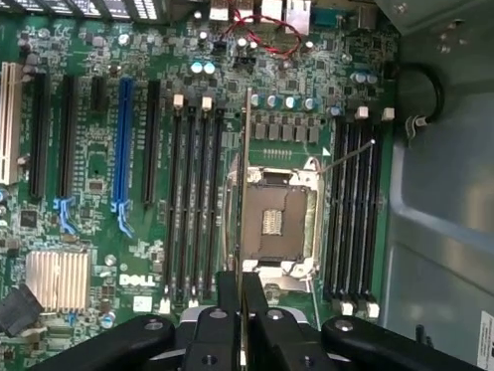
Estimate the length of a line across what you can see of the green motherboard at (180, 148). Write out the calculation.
True size ≈ 22.2 cm
Endpoints: (176, 318), (183, 23)
Size in pixels = √((183 - 176)² + (318 - 23)²) = 295 px
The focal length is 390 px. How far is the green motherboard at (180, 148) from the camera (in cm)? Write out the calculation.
Depth = focal length × true size / size in pixels = 390 × 22.2 / 295 = 29.3 cm
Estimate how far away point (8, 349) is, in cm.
29.0
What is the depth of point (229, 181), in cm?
29.9
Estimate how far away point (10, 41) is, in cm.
28.6
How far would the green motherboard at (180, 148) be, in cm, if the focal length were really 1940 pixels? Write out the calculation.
Depth = focal length × true size / size in pixels = 1940 × 22.2 / 295 = 146.0 cm
